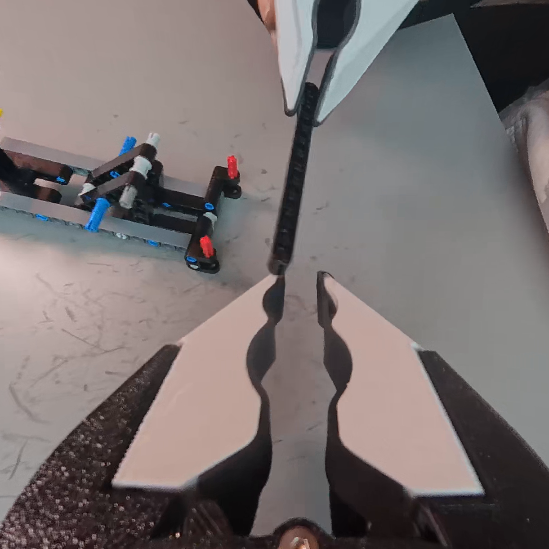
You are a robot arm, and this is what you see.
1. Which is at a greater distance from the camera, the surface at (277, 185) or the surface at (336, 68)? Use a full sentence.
Checking the surface at (277, 185) against the surface at (336, 68), the farther from the camera turns out to be the surface at (277, 185).
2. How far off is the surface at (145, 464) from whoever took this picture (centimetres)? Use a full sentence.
The surface at (145, 464) has a depth from the camera of 6.5 cm.
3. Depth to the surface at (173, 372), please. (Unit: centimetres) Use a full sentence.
The camera sees the surface at (173, 372) at a depth of 8.8 cm.
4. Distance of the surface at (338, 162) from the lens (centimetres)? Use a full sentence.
In camera coordinates, the surface at (338, 162) has a depth of 22.4 cm.
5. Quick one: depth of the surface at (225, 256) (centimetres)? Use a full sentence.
The estimated depth of the surface at (225, 256) from the camera is 19.9 cm.
